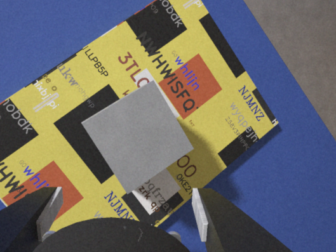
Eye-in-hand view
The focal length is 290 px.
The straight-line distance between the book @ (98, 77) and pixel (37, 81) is 0.05m.
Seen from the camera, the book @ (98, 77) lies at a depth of 0.23m.
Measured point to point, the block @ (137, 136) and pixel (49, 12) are 0.13m apart.
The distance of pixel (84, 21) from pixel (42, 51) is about 0.04m.
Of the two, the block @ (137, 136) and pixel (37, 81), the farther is pixel (37, 81).
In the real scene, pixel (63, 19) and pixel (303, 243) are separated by 0.31m, point to point.
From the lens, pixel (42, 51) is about 0.23m away.
